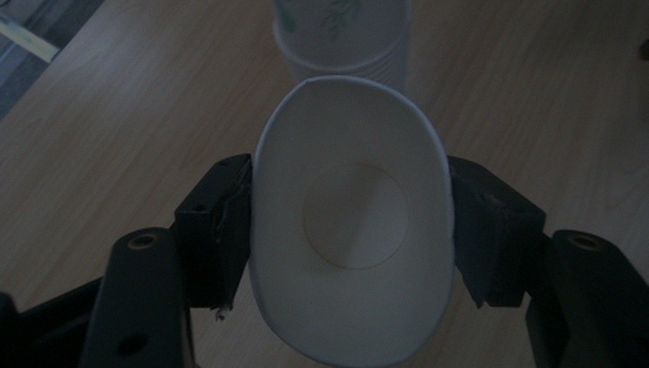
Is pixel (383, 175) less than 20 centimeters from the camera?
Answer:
Yes
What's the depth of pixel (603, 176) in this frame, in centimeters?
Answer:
21.9 centimeters
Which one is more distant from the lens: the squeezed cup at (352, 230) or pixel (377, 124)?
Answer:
The squeezed cup at (352, 230)
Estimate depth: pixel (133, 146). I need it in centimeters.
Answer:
29.3 centimeters
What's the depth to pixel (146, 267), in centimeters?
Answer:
6.5 centimeters
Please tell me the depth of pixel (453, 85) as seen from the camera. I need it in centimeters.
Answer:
25.8 centimeters
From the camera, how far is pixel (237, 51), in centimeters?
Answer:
30.6 centimeters
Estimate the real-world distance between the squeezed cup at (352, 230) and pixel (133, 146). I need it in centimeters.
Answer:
24.3 centimeters
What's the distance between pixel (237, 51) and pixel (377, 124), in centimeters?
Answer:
23.6 centimeters
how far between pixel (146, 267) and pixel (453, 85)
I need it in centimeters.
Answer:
25.4 centimeters
